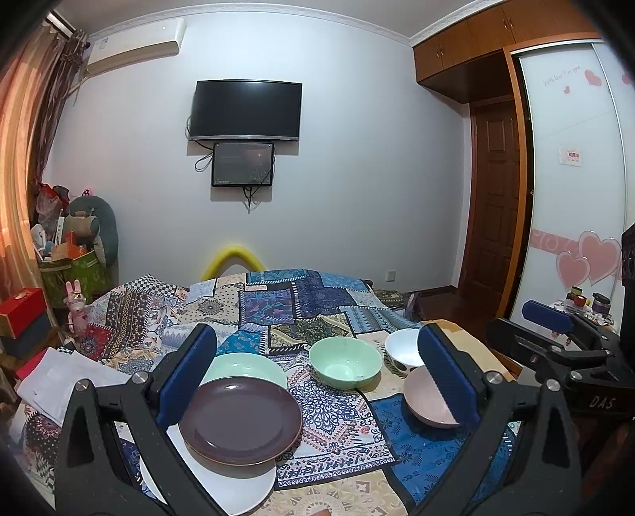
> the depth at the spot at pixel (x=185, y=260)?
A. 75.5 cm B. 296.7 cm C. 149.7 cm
C. 149.7 cm
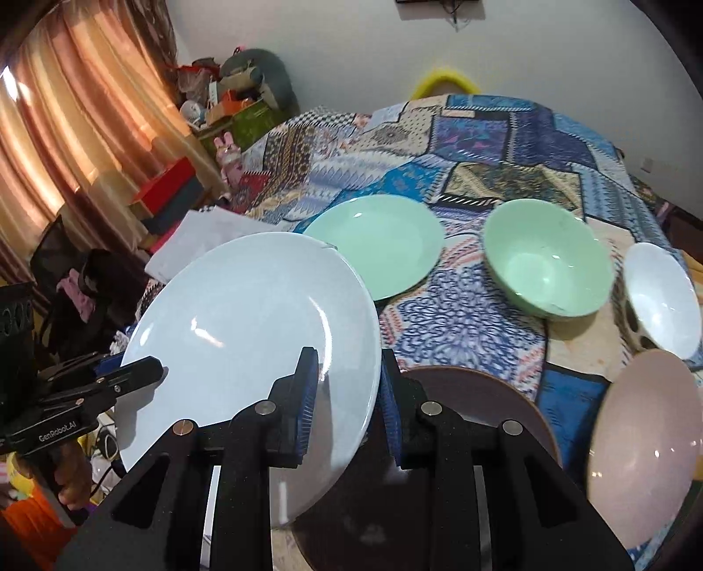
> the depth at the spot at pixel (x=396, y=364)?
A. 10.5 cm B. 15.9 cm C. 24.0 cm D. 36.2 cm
A. 10.5 cm
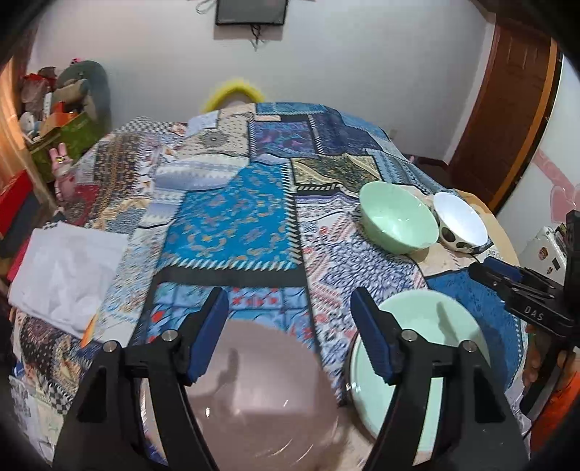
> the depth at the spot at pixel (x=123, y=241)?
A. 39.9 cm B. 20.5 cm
A. 39.9 cm
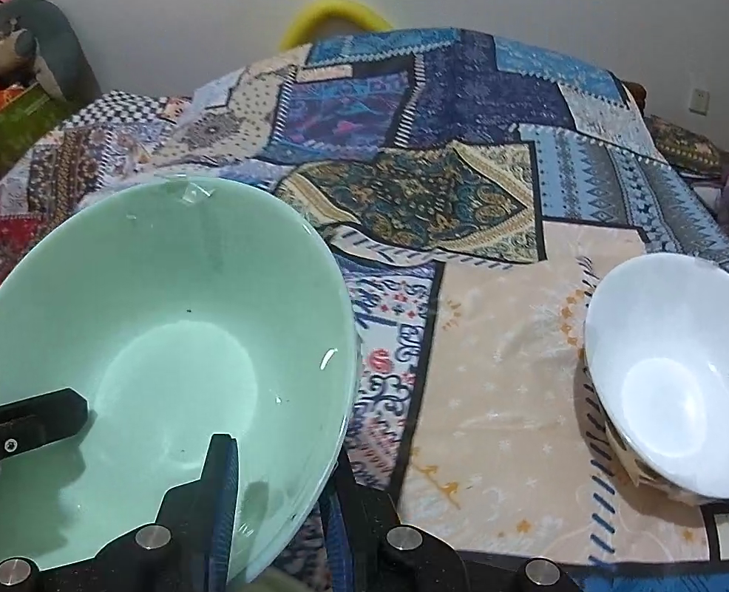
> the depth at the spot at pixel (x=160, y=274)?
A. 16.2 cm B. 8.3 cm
A. 16.2 cm
